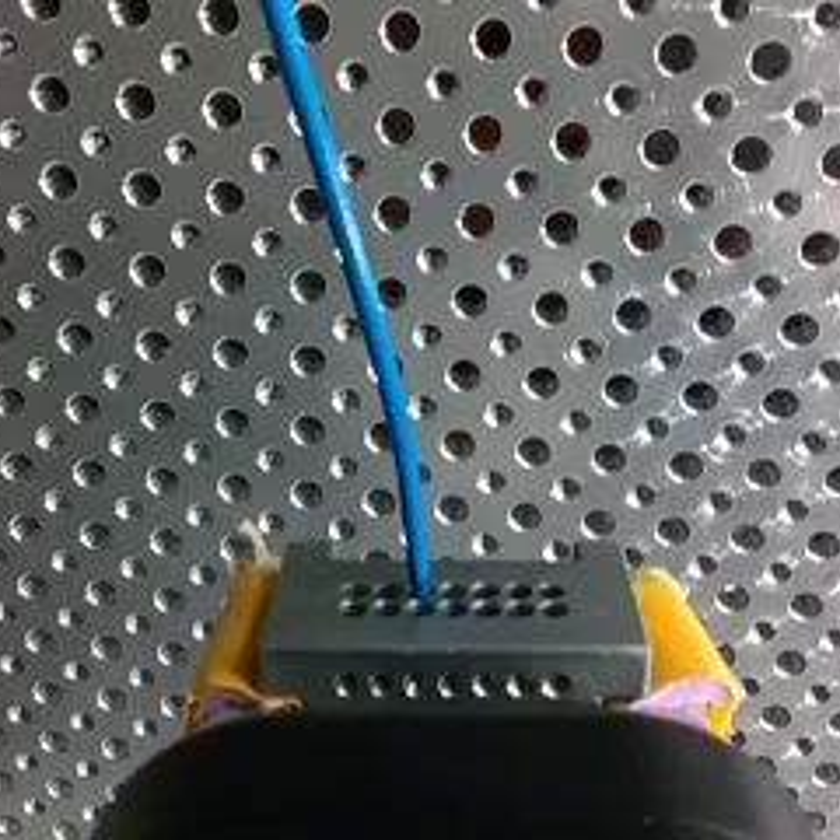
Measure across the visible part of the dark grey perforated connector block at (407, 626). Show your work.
Real size ≈ 3.9 cm
Endpoints: (267, 626), (638, 626)
Apparent size = 638 - 267 = 371 px
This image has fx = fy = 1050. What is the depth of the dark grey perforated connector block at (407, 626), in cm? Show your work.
Distance = focal length × real size / apparent size = 1050 × 3.9 / 371 = 11.0 cm
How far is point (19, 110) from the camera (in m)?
0.246
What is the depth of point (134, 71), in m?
0.240
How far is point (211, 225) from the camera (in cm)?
25.6
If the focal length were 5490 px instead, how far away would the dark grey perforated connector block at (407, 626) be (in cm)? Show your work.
Distance = focal length × real size / apparent size = 5490 × 3.9 / 371 = 57.7 cm
